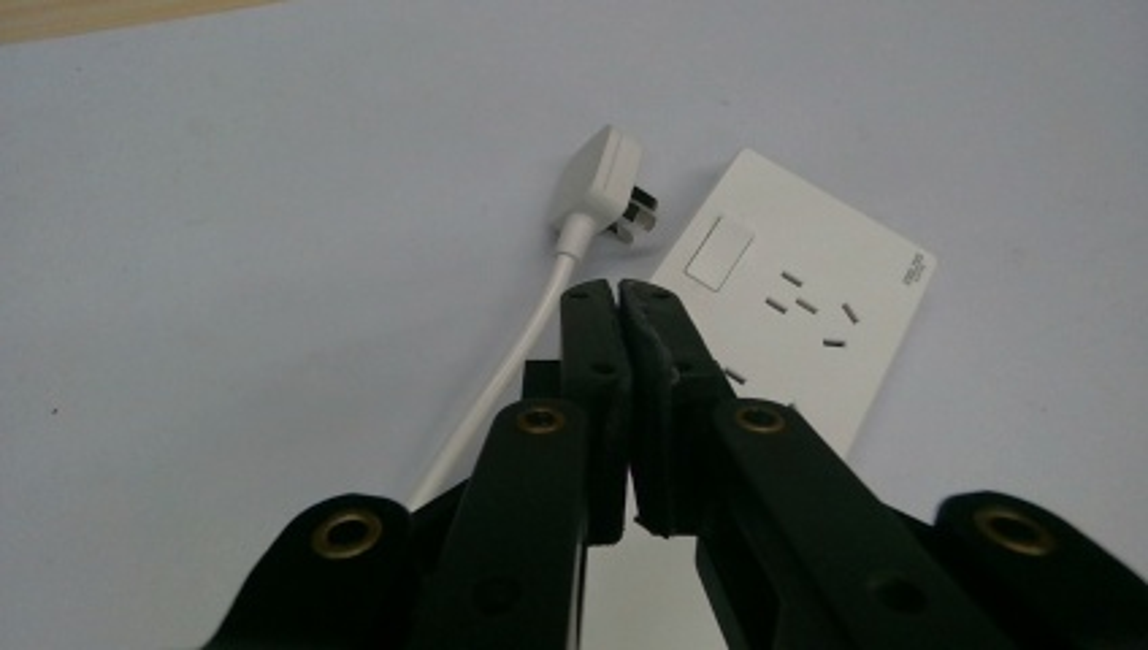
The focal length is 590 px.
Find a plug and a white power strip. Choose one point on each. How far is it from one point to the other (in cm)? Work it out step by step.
Plug: pixel (605, 201), depth ≈ 20.8 cm
White power strip: pixel (800, 280), depth ≈ 20.9 cm
Offset in the image plane ≈ 7.5 cm
Depth offset = 20.9 − 20.8 = 0.1 cm
Total distance = √(offset in the image plane² + depth offset²) = √(7.5² + 0.1²) = 7.5 cm
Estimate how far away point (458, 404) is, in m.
0.211
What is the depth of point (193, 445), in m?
0.200
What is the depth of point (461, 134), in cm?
25.3
